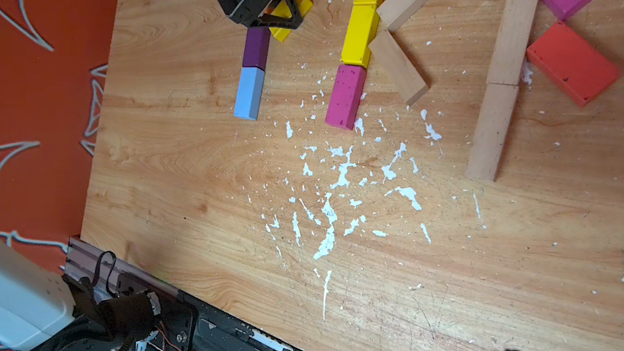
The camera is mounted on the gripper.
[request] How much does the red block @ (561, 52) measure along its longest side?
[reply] 61 millimeters.
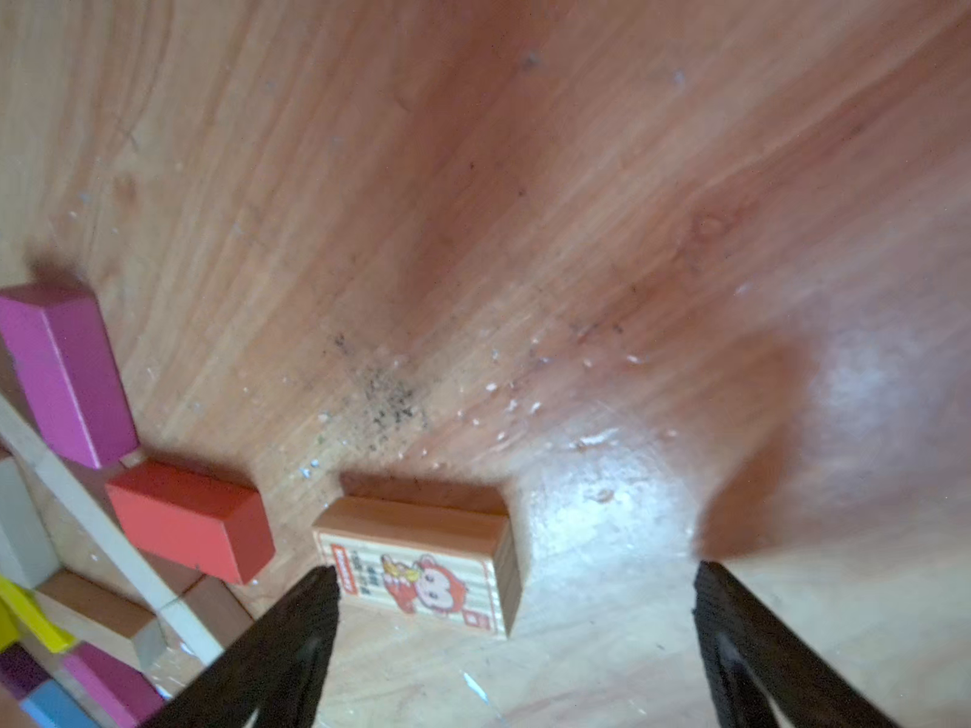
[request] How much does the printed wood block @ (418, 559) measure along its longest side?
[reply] 63 millimeters.
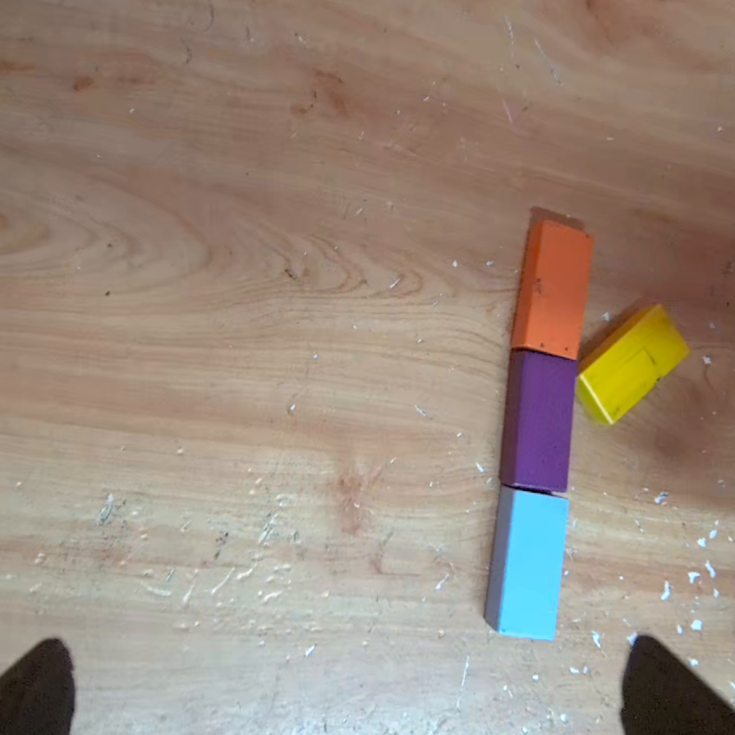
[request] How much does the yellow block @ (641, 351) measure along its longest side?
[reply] 63 millimeters.
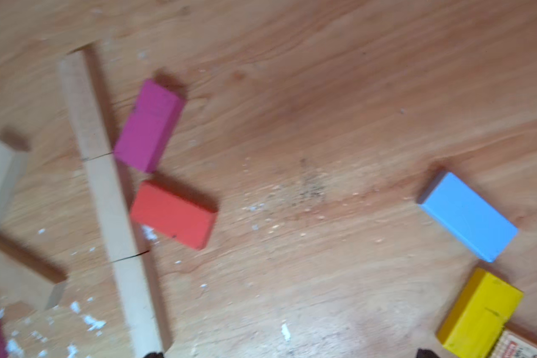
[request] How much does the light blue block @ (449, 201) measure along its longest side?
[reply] 65 millimeters.
